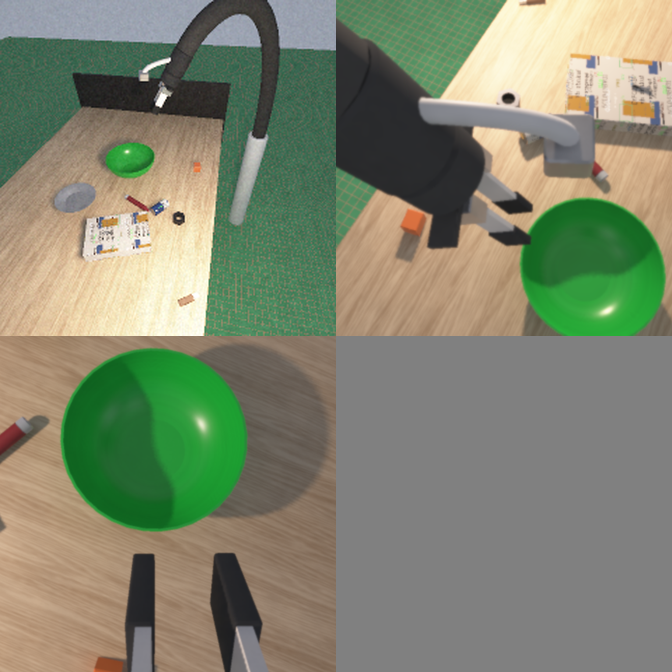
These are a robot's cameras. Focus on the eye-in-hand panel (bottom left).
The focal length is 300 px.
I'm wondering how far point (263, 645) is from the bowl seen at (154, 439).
~28.6 cm.
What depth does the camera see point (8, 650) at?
~35.7 cm.
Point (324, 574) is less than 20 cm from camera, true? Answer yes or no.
No.
